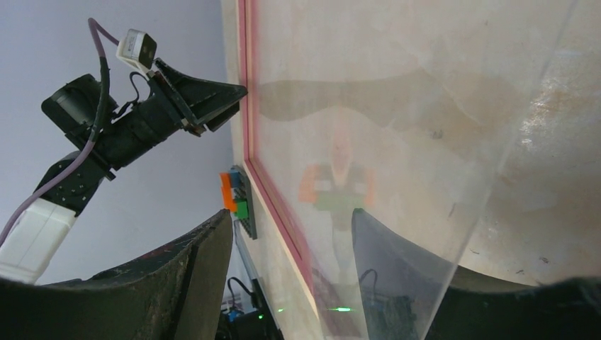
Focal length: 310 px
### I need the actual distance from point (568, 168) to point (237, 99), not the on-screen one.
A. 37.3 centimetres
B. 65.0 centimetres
A. 37.3 centimetres

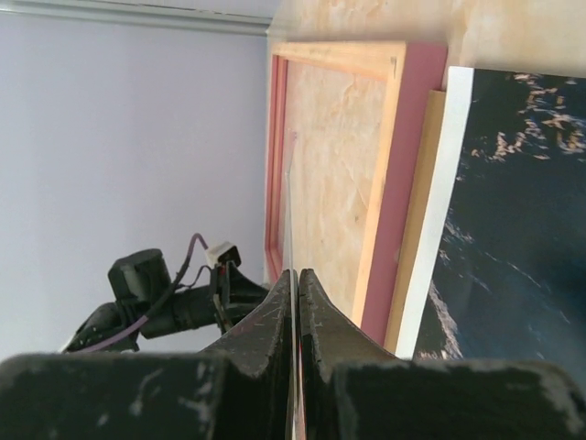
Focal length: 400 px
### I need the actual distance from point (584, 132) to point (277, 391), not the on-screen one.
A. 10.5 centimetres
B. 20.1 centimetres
A. 10.5 centimetres

